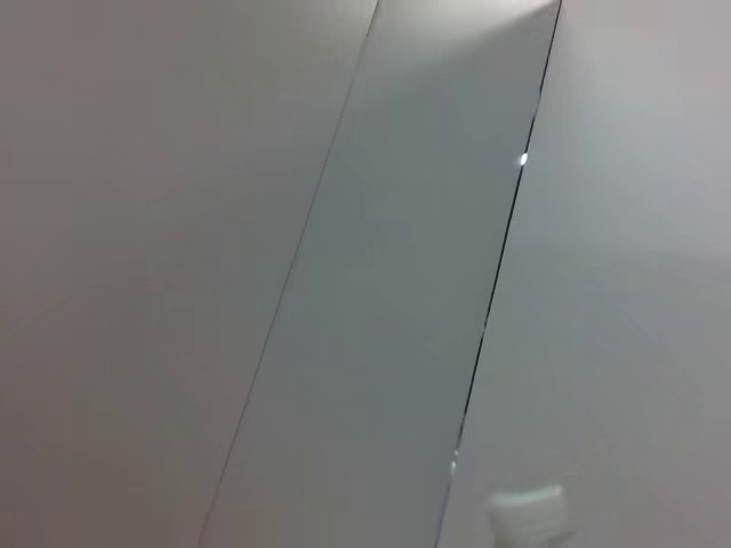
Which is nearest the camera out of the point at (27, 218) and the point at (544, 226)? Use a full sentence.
Comparing the point at (27, 218) and the point at (544, 226), the smaller distance from the camera belongs to the point at (27, 218).
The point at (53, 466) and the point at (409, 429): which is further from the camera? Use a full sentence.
Between the point at (409, 429) and the point at (53, 466), the one that lies farther from the camera is the point at (409, 429).
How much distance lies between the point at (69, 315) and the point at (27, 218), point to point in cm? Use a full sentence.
In the real scene, the point at (69, 315) and the point at (27, 218) are separated by 6.5 cm, point to point.
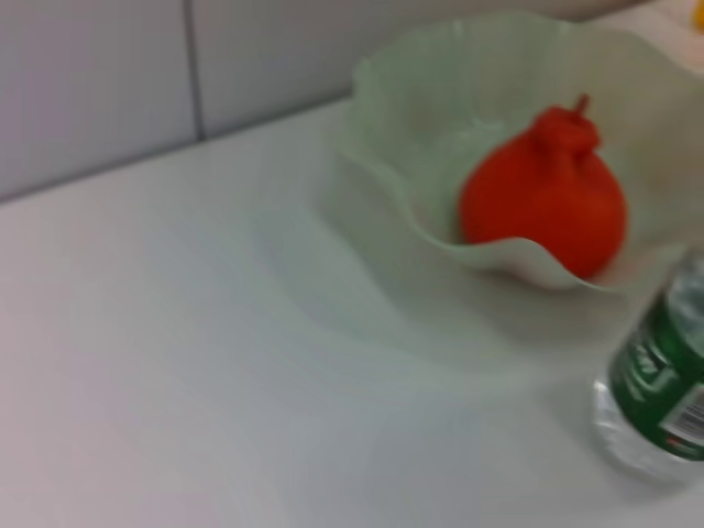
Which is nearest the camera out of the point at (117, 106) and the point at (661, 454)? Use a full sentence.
Comparing the point at (117, 106) and the point at (661, 454), the smaller distance from the camera belongs to the point at (661, 454).
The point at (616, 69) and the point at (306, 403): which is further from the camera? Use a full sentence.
Between the point at (306, 403) and the point at (616, 69), the one that lies farther from the camera is the point at (616, 69).
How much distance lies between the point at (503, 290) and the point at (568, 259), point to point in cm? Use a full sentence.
In the real scene, the point at (503, 290) and the point at (568, 259) are separated by 3.7 cm, point to point.
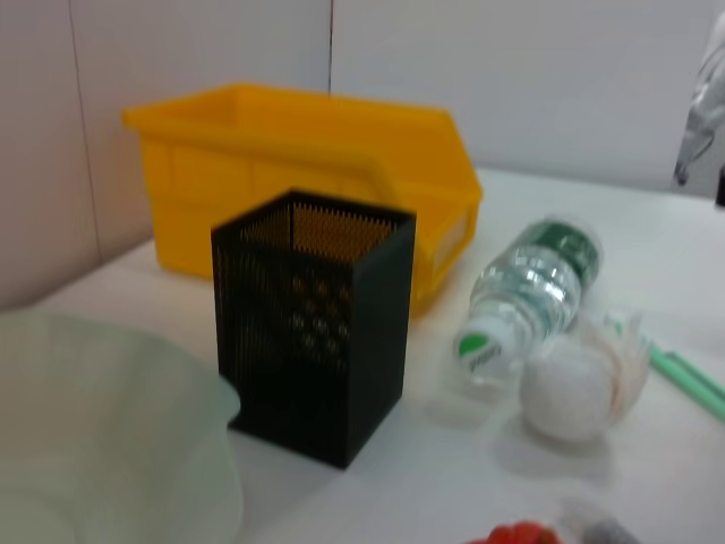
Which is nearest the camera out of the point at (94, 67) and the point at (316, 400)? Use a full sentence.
Comparing the point at (94, 67) and the point at (316, 400), the smaller distance from the camera belongs to the point at (316, 400).
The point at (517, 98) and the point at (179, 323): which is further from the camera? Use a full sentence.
Between the point at (179, 323) and the point at (517, 98), the one that lies farther from the camera is the point at (517, 98).
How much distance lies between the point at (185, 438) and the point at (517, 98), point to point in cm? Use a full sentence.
In the real scene, the point at (185, 438) and the point at (517, 98) are separated by 60.2 cm, point to point.
